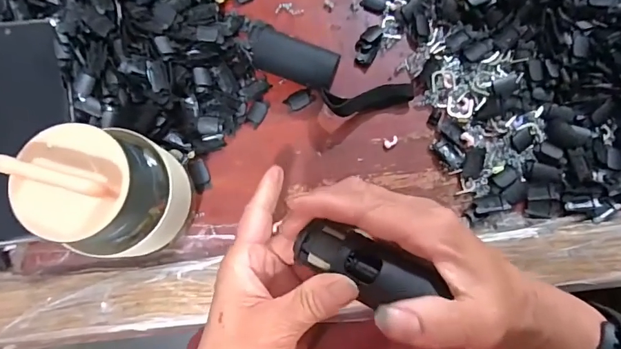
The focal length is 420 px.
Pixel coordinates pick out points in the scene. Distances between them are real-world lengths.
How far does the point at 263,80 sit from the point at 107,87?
115 mm

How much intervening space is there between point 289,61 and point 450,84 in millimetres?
127

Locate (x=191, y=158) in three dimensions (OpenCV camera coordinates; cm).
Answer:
(-9.1, -1.2, 32.2)

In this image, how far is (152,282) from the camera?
29.3 centimetres

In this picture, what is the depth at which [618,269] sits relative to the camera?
294mm

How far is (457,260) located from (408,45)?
20.4cm

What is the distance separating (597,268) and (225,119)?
28.8cm

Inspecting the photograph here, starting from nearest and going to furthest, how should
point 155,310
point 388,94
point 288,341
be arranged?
point 288,341
point 155,310
point 388,94

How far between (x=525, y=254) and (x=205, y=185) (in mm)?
238

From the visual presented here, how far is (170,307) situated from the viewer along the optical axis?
292 mm

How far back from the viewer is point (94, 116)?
0.312m

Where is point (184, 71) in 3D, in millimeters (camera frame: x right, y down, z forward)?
(-92, -76, 307)

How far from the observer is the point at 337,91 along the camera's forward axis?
1.096ft

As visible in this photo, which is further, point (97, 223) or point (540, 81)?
point (540, 81)

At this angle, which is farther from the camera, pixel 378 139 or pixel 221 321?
pixel 378 139

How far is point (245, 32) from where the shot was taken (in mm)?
340

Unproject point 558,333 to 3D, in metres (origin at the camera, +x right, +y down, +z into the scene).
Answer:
(0.127, 0.081, 0.215)

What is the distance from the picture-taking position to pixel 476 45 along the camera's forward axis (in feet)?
1.080

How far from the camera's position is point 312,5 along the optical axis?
34.5 cm

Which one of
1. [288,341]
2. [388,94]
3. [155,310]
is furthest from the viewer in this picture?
[388,94]

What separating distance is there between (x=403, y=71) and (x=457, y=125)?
0.202 ft

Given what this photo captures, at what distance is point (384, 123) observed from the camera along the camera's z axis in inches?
12.92

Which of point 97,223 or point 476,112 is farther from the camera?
point 476,112
